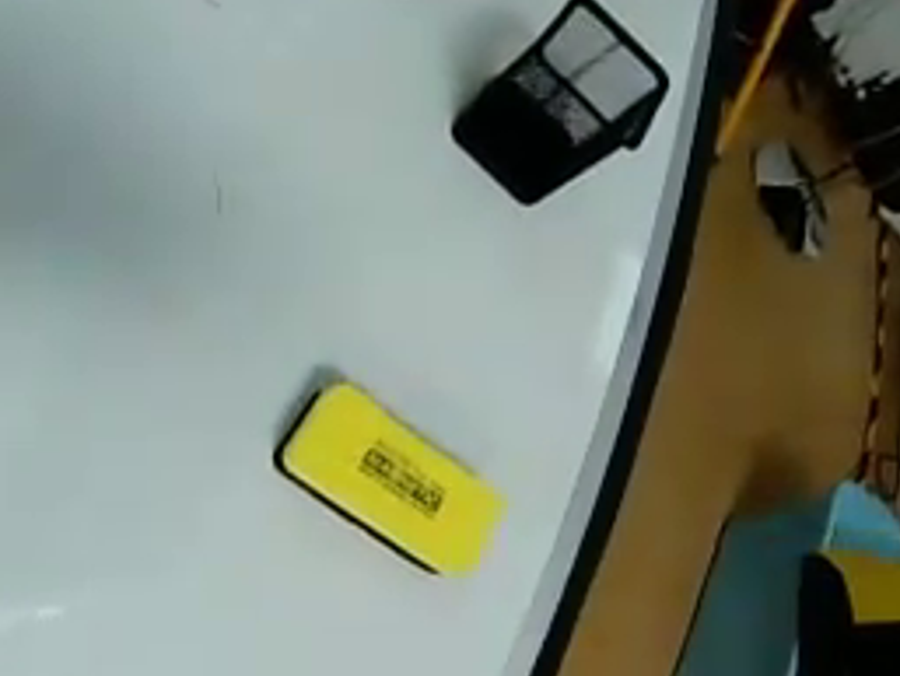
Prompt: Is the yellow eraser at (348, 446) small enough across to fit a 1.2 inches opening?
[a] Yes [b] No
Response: [b] No

